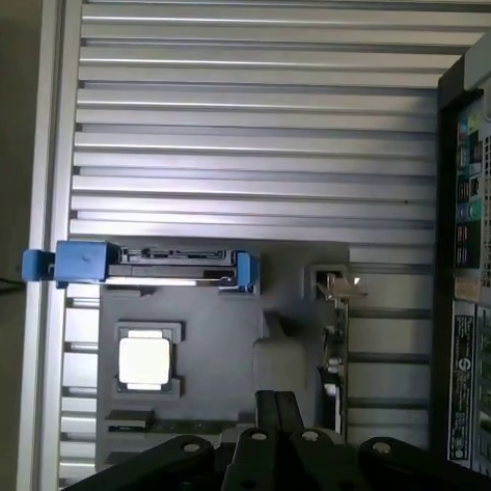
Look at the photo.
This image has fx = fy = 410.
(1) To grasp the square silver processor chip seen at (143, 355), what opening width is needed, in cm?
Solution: 4.4 centimetres
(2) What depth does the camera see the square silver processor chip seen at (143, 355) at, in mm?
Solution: 340 millimetres
